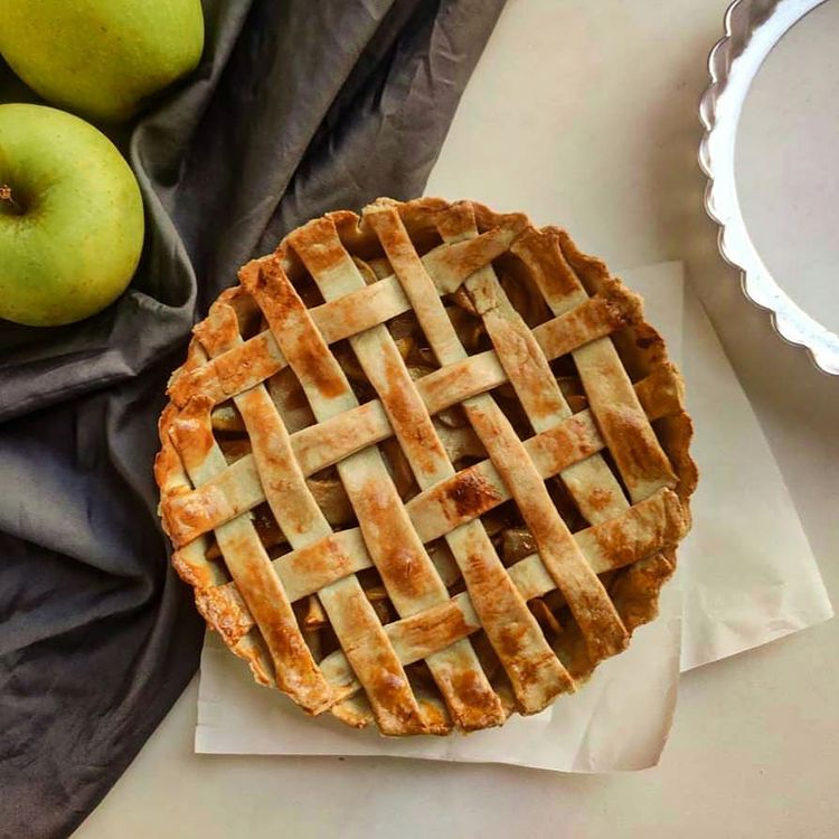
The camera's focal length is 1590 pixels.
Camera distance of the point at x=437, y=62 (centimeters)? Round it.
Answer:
Roughly 68 centimeters
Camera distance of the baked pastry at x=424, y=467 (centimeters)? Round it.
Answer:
Roughly 64 centimeters
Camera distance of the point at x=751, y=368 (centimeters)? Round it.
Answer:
Roughly 70 centimeters
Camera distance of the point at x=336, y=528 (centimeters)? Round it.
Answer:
Roughly 65 centimeters
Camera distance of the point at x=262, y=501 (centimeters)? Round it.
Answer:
Roughly 64 centimeters
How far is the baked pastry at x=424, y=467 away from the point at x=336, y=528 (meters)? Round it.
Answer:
Roughly 0.05 meters
